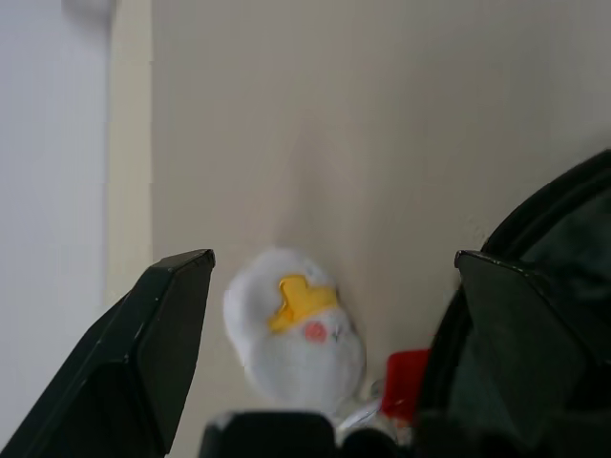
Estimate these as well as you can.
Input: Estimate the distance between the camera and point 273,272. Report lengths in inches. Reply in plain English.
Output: The image puts point 273,272 at a depth of 6.6 inches.
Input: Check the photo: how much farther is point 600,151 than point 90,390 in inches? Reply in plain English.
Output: Point 600,151 is farther from the camera than point 90,390 by 1.4 inches.
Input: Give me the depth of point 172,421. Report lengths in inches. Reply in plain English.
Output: Point 172,421 lies at roughly 2.7 inches from the camera.
